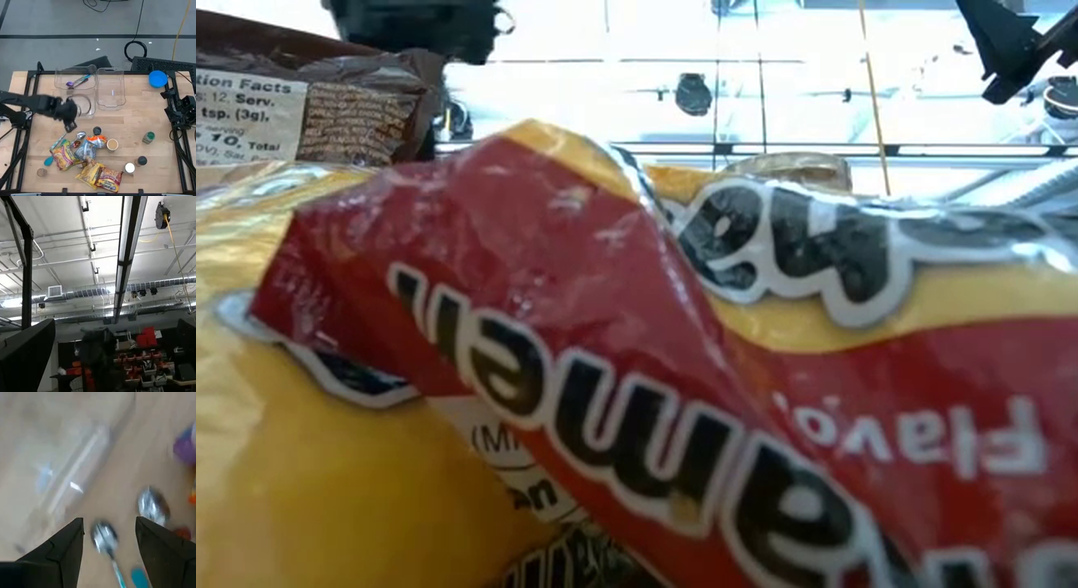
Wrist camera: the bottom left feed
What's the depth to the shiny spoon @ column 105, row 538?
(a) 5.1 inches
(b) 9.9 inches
(b) 9.9 inches
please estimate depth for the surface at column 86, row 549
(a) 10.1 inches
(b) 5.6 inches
(a) 10.1 inches
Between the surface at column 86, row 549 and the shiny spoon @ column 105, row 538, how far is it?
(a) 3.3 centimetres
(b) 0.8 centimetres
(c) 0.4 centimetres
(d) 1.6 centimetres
(a) 3.3 centimetres
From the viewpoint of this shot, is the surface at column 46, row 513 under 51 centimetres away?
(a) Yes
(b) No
(a) Yes
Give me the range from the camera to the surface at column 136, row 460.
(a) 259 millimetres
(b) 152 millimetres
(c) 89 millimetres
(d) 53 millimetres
(a) 259 millimetres
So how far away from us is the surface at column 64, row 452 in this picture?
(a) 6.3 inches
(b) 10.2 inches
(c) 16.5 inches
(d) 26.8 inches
(b) 10.2 inches
